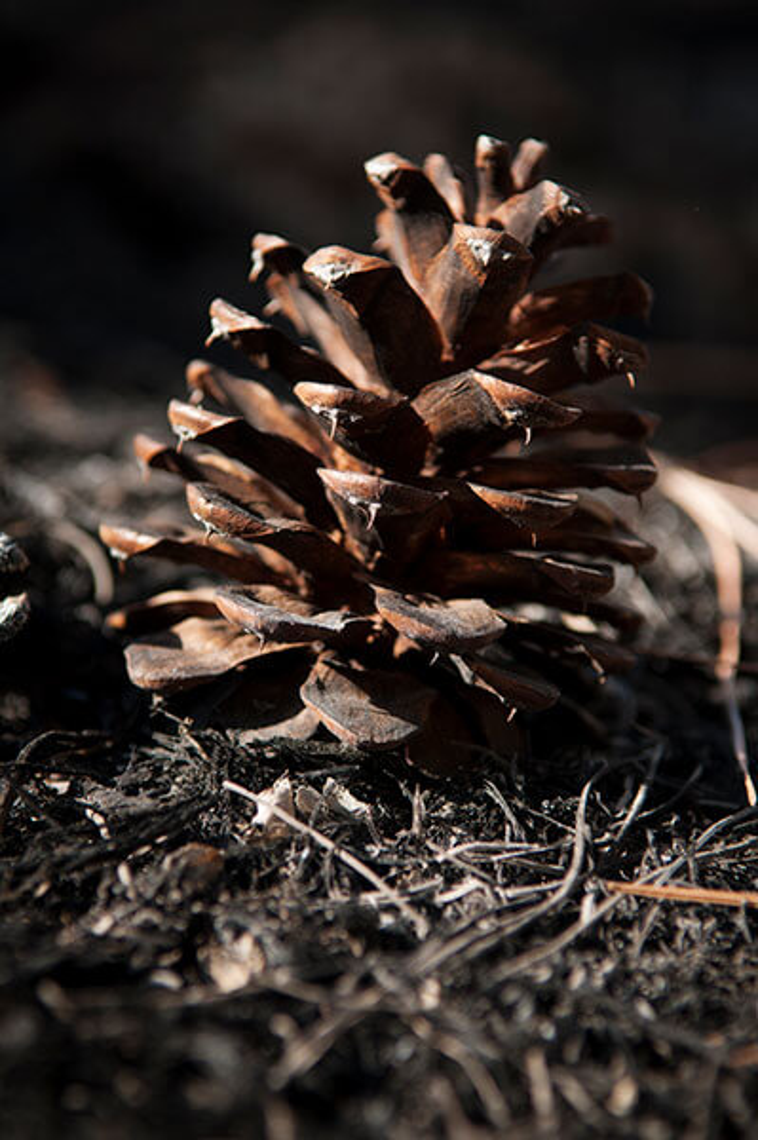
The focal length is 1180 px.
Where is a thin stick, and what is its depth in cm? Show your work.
Position in the image: (337, 852)
Edges: (225, 779), (428, 924)
Apparent size = √((428 − 225)² + (924 − 779)²) = 249 px
True size ≈ 3.2 cm
Distance from the camera = focal length × true size / apparent size = 1180 × 3.2 / 249 = 15.2 cm
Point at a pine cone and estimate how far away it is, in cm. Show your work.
Position in the image: (405, 474)
Edges: (291, 736), (542, 143)
Apparent size = √((542 − 291)² + (736 − 143)²) = 644 px
True size ≈ 10.1 cm
Distance from the camera = focal length × true size / apparent size = 1180 × 10.1 / 644 = 18.5 cm
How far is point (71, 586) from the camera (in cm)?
22.5
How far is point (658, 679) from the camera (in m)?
0.230
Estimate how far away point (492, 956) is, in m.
0.148
